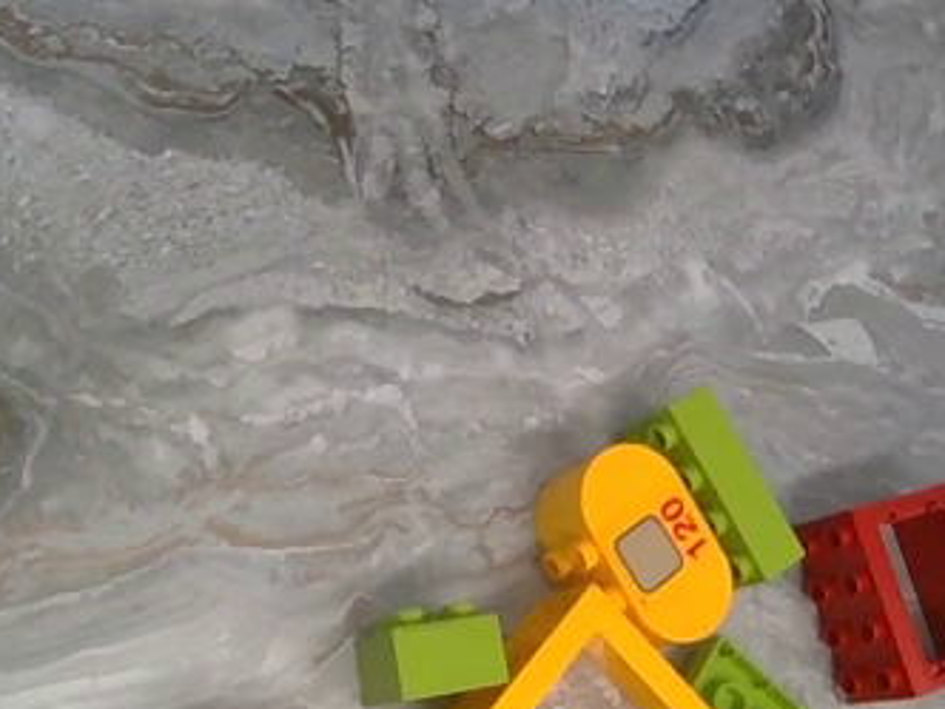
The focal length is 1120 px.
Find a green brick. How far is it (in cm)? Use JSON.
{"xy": [422, 656], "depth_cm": 29.6}
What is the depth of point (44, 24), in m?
0.34
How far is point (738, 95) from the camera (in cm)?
46.2
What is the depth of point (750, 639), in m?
0.38
